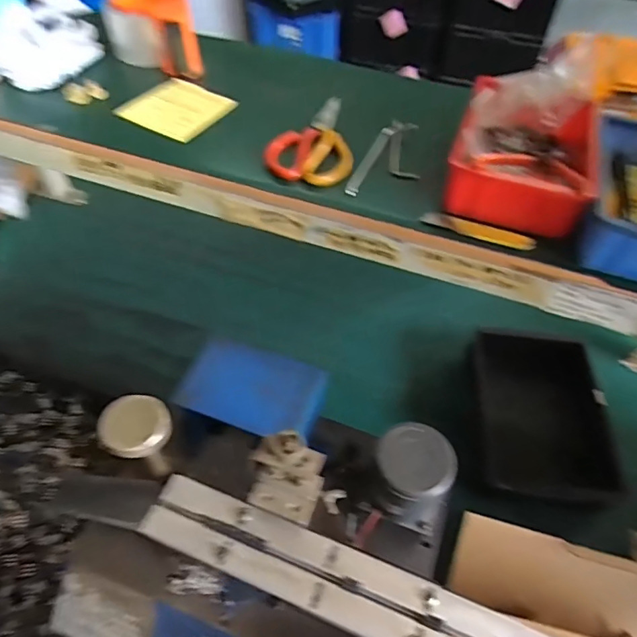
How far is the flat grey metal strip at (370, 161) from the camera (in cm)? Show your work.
Edge pixels: (389, 127), (348, 195)
Physical size across the view ~ 8.9 cm
Size in pixels = sqrt((389 - 348)**2 + (195 - 127)**2) = 79 px
Focal length ~ 490 px
Depth = focal length * physical size / size in pixels = 490 * 8.9 / 79 = 55.2 cm
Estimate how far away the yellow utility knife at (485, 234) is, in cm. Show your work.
Edge pixels: (420, 217), (535, 246)
Physical size across the view ~ 11.6 cm
Size in pixels = sqrt((535 - 420)**2 + (246 - 217)**2) = 119 px
Depth = focal length * physical size / size in pixels = 490 * 11.6 / 119 = 47.8 cm
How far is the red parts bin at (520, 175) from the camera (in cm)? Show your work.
Edge pixels: (448, 154), (596, 193)
Physical size across the view ~ 15.8 cm
Size in pixels = sqrt((596 - 448)**2 + (193 - 154)**2) = 153 px
Depth = focal length * physical size / size in pixels = 490 * 15.8 / 153 = 50.6 cm
